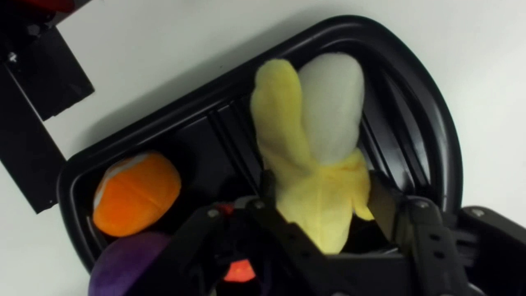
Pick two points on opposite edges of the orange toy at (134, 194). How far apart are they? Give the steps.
True span ~ 4.3 cm
Edge pixels: (116, 164), (152, 224)
Apparent span = sqrt((152 - 116)**2 + (224 - 164)**2) = 70 px
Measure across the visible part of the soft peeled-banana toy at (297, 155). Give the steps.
True span ~ 5.4 cm
Edge pixels: (263, 158), (360, 151)
Apparent span = sqrt((360 - 263)**2 + (158 - 151)**2) = 97 px
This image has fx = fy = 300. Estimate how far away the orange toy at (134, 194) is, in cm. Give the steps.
Depth = focal length * true span / apparent span = 300 * 4.3 / 70 = 18.4 cm
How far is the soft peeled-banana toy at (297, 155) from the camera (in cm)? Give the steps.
Depth = focal length * true span / apparent span = 300 * 5.4 / 97 = 16.7 cm
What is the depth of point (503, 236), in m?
0.102
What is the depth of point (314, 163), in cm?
15.7
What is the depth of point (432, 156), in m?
0.173
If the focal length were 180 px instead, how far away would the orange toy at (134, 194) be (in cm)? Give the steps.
Depth = focal length * true span / apparent span = 180 * 4.3 / 70 = 11.1 cm
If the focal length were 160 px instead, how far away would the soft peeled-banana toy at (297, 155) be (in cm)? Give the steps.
Depth = focal length * true span / apparent span = 160 * 5.4 / 97 = 8.9 cm
